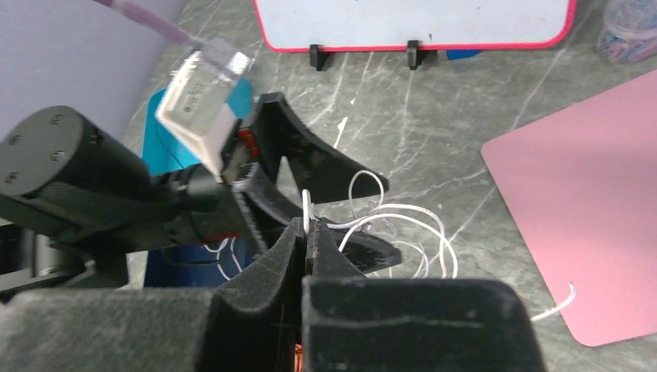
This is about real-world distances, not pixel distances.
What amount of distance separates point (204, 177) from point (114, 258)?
0.098 metres

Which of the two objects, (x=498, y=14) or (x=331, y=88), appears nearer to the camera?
(x=498, y=14)

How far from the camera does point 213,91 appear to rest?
19.2cm

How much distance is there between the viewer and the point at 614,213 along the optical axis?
1.111 feet

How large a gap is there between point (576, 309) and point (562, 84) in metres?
0.234

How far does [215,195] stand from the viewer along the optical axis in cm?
23.9

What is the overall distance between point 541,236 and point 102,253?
387 mm

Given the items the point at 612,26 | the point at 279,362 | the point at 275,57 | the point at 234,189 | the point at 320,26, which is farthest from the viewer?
the point at 275,57

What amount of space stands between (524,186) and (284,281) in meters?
0.366

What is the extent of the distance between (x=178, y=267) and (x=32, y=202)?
0.400m

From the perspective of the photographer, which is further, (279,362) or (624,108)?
(624,108)

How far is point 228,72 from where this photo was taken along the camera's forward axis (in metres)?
0.188

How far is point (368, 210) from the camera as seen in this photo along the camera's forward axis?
1.487 feet

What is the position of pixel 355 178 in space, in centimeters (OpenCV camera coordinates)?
(2.3, -0.7, 30.3)

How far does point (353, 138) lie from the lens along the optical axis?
494mm

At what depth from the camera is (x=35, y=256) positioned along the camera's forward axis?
0.243m

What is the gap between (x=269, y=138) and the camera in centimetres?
26.6

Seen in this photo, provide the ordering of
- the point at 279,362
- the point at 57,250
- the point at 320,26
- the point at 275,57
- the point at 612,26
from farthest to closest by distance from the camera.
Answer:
the point at 275,57 → the point at 320,26 → the point at 612,26 → the point at 57,250 → the point at 279,362

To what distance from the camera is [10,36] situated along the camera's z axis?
58.3cm

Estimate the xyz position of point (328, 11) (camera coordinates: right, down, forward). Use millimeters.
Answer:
(-1, -238, 489)

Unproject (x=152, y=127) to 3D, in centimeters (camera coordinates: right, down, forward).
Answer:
(-31.3, -10.4, 63.5)

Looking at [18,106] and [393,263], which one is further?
[18,106]

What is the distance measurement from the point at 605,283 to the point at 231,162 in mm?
343
